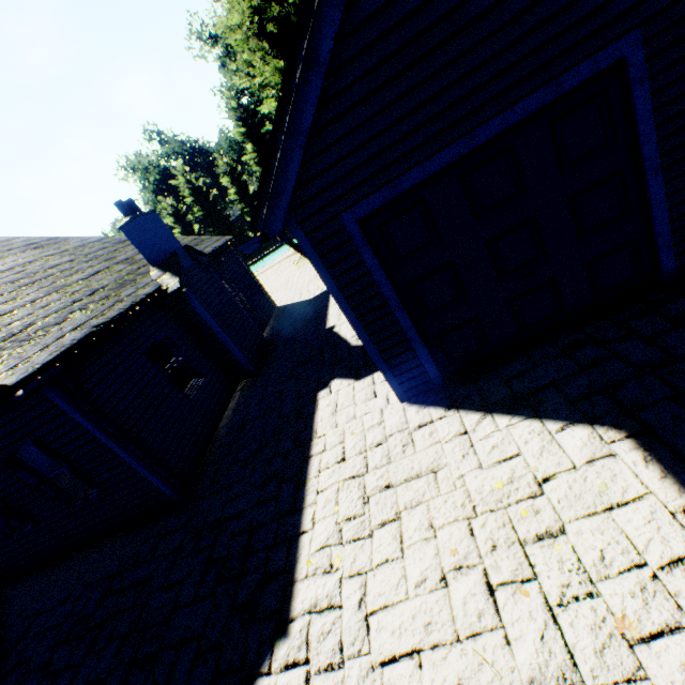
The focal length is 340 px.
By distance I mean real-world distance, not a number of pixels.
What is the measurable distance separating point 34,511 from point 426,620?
811 centimetres

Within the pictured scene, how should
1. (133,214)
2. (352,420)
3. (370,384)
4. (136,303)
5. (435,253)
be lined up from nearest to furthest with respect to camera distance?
(435,253) → (352,420) → (370,384) → (136,303) → (133,214)

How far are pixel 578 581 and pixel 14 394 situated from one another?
7249 mm

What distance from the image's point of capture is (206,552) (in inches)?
207

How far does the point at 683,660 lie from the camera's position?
2154 millimetres

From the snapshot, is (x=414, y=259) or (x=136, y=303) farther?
(x=136, y=303)

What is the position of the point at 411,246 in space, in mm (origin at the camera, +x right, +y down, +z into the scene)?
(904, -1254, 4484)

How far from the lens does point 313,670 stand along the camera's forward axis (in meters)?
3.21

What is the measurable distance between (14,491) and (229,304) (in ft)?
21.3

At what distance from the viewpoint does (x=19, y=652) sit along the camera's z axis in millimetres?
5758

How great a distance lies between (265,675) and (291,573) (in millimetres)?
930

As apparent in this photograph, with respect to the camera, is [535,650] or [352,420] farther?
[352,420]

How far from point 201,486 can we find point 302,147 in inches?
252

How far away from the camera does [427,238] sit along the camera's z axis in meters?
4.43

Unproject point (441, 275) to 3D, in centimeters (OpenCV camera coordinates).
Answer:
(135, -91, 466)

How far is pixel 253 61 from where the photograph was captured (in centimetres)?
3175

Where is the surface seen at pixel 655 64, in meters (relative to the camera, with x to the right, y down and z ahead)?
(3.24, -2.87, 3.54)

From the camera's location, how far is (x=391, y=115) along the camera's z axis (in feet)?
12.4

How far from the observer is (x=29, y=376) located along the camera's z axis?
516 cm

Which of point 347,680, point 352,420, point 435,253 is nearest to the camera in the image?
point 347,680

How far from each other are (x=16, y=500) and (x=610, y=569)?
9655 millimetres

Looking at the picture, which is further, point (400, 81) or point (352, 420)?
point (352, 420)

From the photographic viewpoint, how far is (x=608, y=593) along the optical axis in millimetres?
2572
